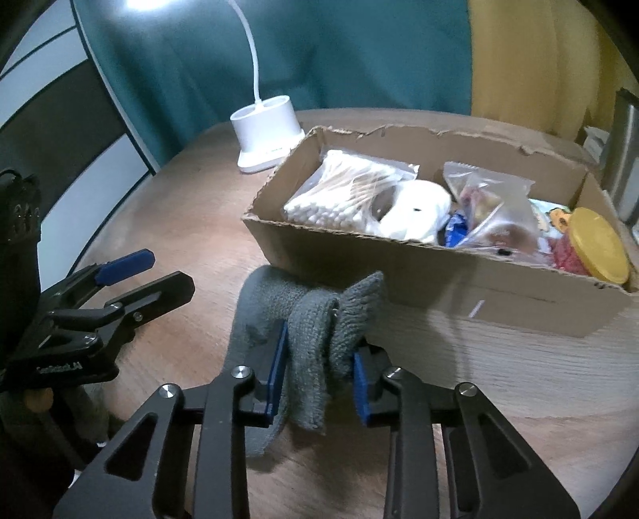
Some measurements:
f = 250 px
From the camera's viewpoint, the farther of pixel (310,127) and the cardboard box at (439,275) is pixel (310,127).
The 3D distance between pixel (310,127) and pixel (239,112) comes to 4.9 inches.
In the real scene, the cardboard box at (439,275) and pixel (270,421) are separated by 3.7 inches, point to point.
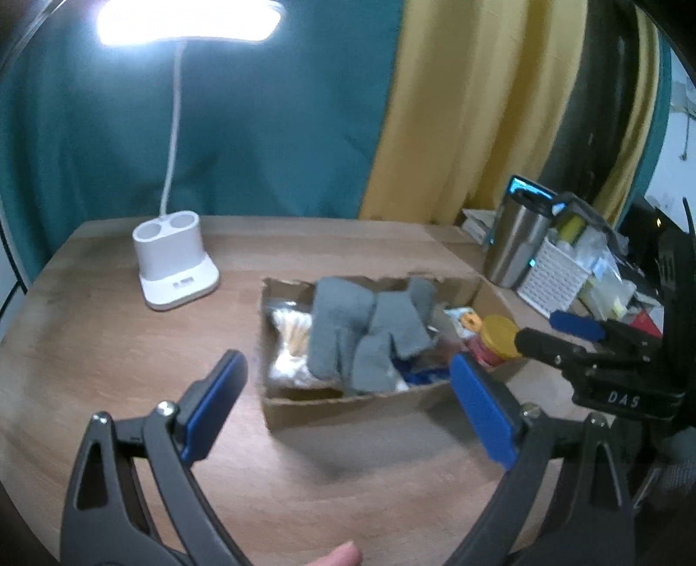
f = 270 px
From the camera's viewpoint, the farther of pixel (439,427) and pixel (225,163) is pixel (225,163).
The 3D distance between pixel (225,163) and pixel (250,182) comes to 2.2 inches.
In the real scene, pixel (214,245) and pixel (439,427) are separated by 15.0 inches, point to point.
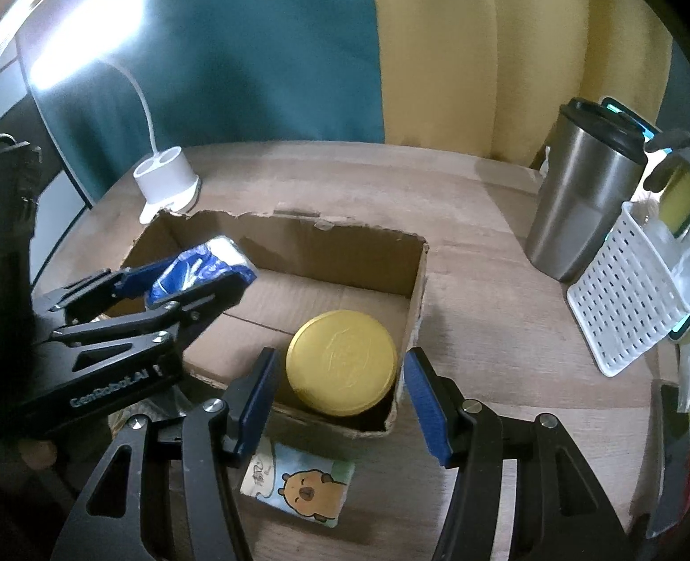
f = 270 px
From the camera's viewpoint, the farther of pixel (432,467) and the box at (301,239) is the box at (301,239).
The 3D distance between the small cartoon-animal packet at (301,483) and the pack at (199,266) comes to 5.9 inches.
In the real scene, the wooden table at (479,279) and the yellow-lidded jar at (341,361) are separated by 6.4 inches, point to point.
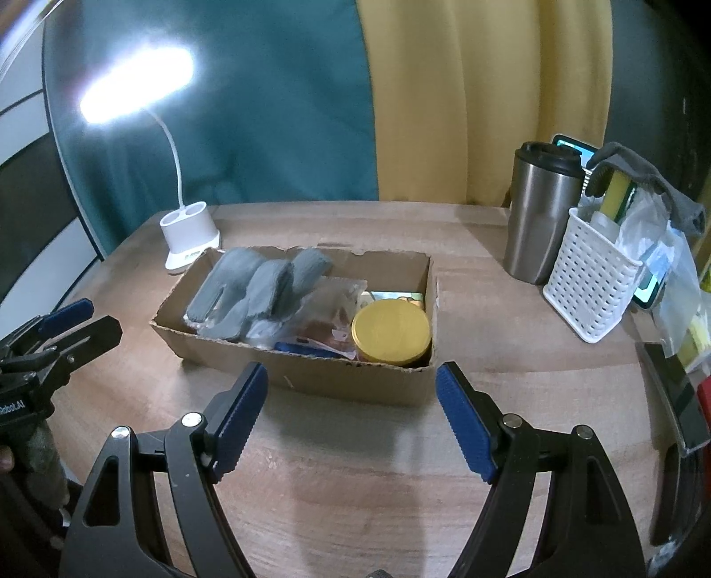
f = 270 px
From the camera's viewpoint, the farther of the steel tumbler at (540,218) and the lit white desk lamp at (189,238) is the lit white desk lamp.
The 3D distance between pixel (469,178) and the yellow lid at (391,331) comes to 14.8 inches.
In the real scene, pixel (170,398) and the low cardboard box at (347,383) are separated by 7.6 inches, point to point.
